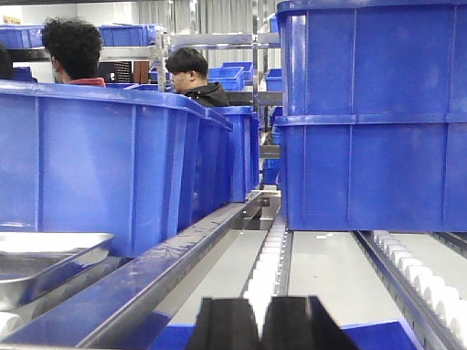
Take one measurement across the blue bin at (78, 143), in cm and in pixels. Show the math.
Physical span ≈ 14.5 cm
Endpoints: (72, 231), (83, 87)
Apparent span = √((83 − 72)² + (231 − 87)²) = 144 px
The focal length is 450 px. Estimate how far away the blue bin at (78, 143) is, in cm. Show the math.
Depth = focal length × physical span ÷ apparent span = 450 × 14.5 ÷ 144 = 45.3 cm
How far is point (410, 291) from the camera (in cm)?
43.1
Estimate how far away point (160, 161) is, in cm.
46.6
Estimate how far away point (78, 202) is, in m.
0.462
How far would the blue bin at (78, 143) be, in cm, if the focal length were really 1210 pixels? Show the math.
Depth = focal length × physical span ÷ apparent span = 1210 × 14.5 ÷ 144 = 121.8 cm
